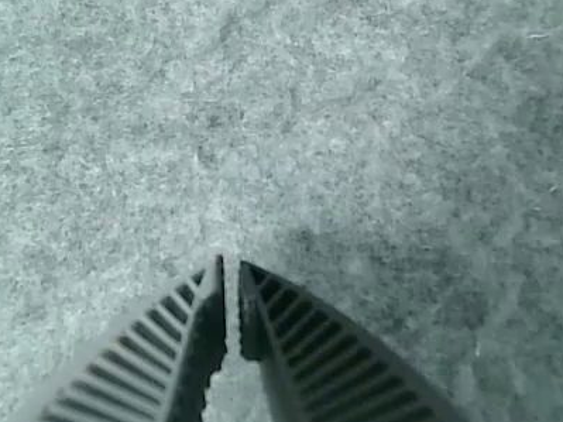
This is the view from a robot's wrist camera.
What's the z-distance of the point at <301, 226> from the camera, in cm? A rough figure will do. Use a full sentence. The camera is separated from the point at <301, 226> by 16 cm.
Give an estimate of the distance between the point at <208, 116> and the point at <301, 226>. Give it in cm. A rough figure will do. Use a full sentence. In the real scene, the point at <208, 116> and the point at <301, 226> are separated by 4 cm, point to point.
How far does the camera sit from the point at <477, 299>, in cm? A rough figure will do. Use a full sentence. The camera sees the point at <477, 299> at a depth of 15 cm.
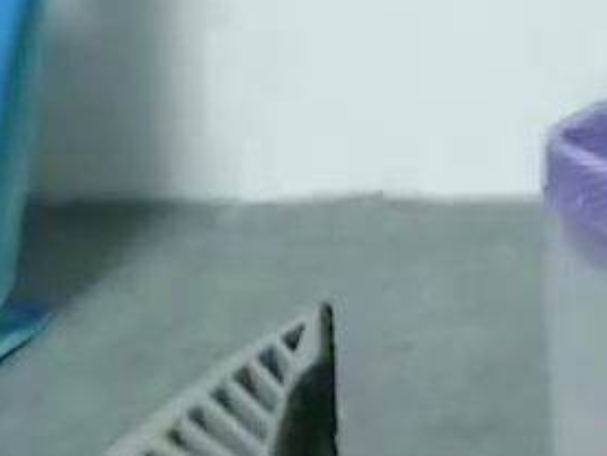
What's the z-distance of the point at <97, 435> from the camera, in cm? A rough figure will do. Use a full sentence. The camera is separated from the point at <97, 435> by 42 cm.
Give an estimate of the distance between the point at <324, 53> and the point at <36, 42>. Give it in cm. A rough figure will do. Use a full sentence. In the real scene, the point at <324, 53> and the point at <36, 42> are separated by 15 cm, point to point.
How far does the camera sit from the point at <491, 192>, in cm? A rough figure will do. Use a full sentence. The camera sees the point at <491, 192> at a depth of 54 cm.
